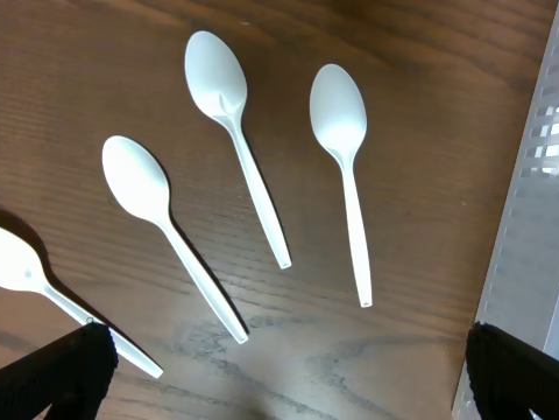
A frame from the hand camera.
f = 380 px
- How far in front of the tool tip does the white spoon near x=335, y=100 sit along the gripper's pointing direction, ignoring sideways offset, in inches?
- around 7.4 in
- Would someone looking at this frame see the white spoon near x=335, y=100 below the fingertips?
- no
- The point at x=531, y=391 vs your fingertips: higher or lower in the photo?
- lower
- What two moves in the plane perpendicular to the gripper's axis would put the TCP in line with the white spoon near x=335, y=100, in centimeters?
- right: 3.4 cm, then up: 2.7 cm
